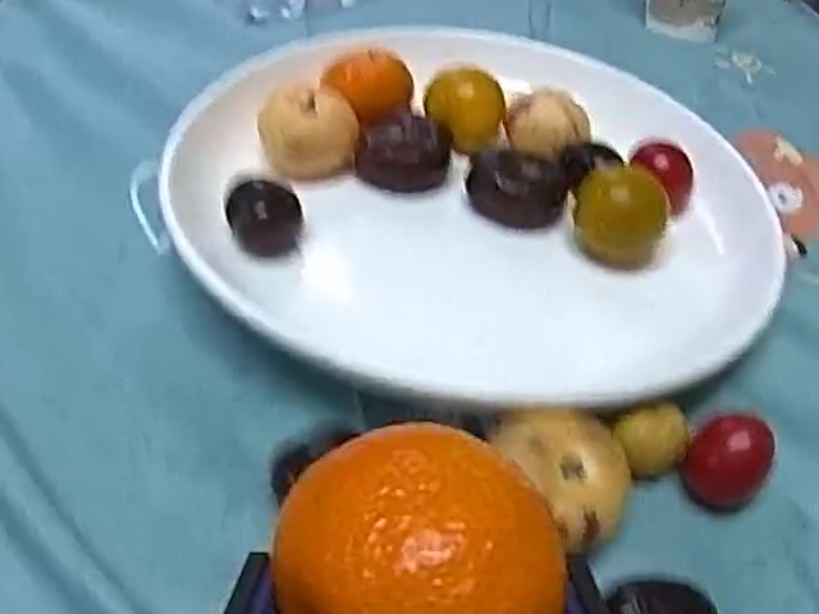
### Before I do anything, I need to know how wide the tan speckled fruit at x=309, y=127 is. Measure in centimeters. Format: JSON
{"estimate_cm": 4.3}

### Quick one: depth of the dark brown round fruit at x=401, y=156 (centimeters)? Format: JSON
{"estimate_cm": 32.4}

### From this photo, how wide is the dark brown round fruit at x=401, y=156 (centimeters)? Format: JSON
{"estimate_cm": 4.0}

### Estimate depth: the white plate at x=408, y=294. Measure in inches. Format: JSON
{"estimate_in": 11.5}

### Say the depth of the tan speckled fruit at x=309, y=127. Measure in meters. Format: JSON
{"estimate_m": 0.320}

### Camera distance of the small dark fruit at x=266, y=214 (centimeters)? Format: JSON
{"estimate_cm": 28.4}

